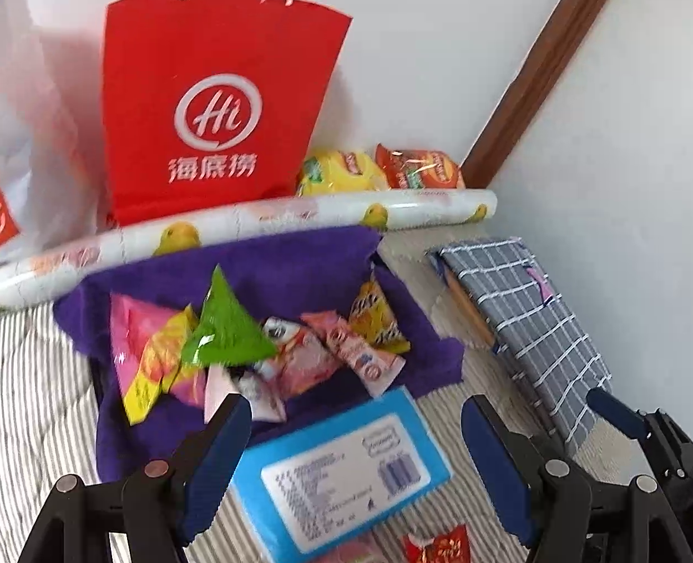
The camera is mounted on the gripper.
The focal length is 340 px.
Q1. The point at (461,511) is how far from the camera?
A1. 26.3 centimetres

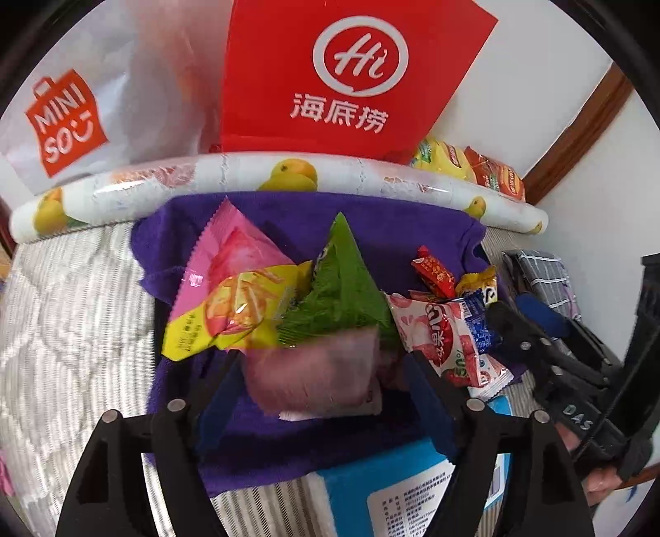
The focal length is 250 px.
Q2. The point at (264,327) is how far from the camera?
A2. 12.6 centimetres

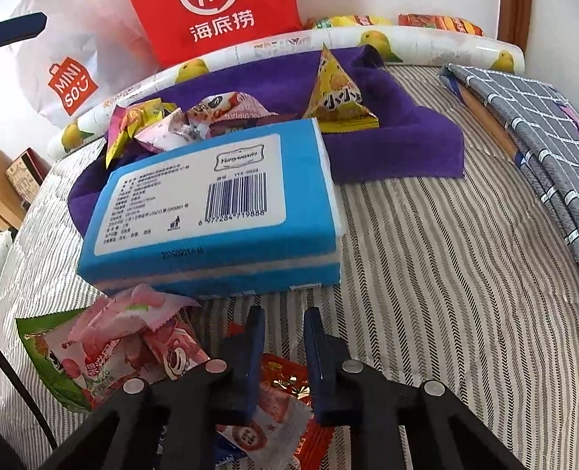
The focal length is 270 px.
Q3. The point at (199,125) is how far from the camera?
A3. 21.0 centimetres

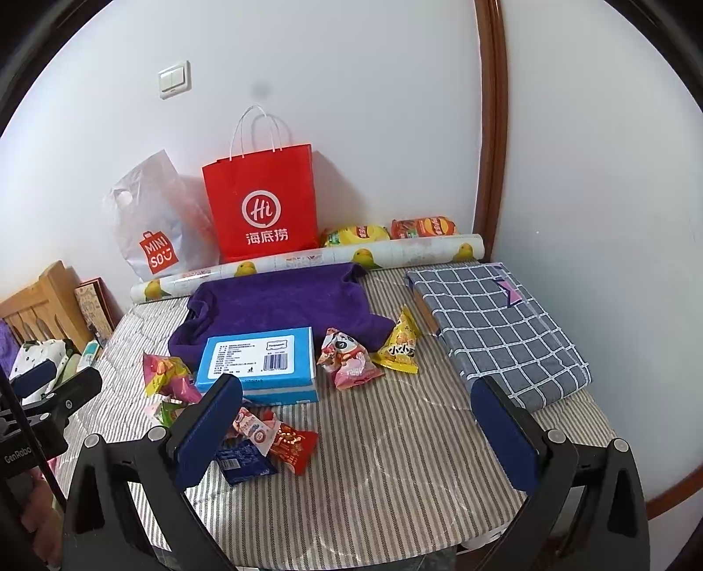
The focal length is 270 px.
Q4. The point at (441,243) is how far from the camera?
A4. 59.5 centimetres

